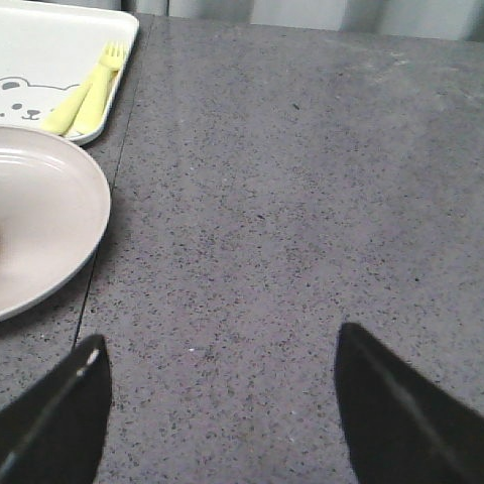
Please report the left/right offset of the off-white plate @ (41, 191) from the gripper. Answer: 14.6 cm left
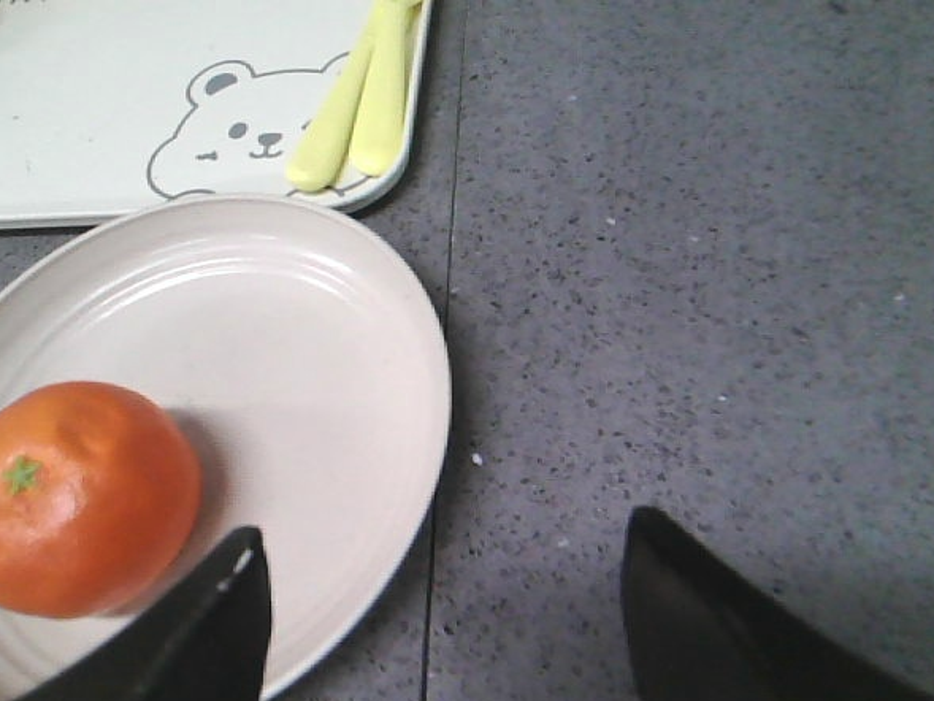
Please report the left/right offset of the off-white plate @ (265, 317) from the gripper. Answer: 7.3 cm left
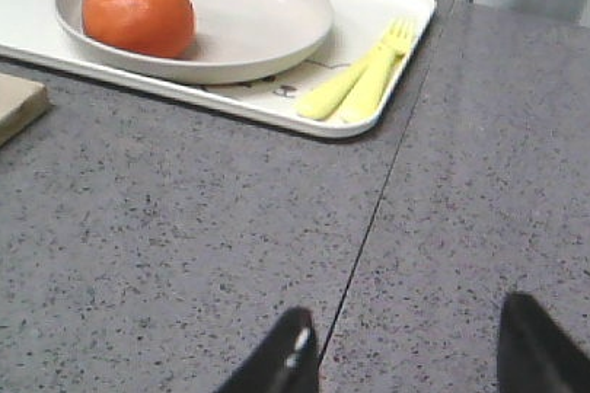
Please report the left/right offset of the orange @ (136, 8) from the gripper. Answer: 17.6 cm left
